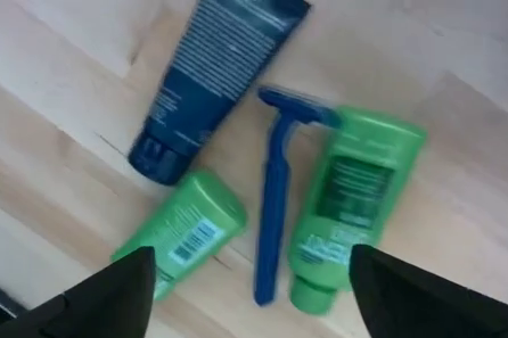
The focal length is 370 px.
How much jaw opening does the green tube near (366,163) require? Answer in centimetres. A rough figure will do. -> roughly 3 cm
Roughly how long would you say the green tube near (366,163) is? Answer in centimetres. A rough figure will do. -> 10 cm end to end.
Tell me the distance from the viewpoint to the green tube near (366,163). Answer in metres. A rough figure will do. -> Somewhere near 0.15 m.
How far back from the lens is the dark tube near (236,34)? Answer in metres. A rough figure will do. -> Estimated at 0.16 m.
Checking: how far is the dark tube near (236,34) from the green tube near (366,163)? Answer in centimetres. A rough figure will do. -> Looks like 8 cm.
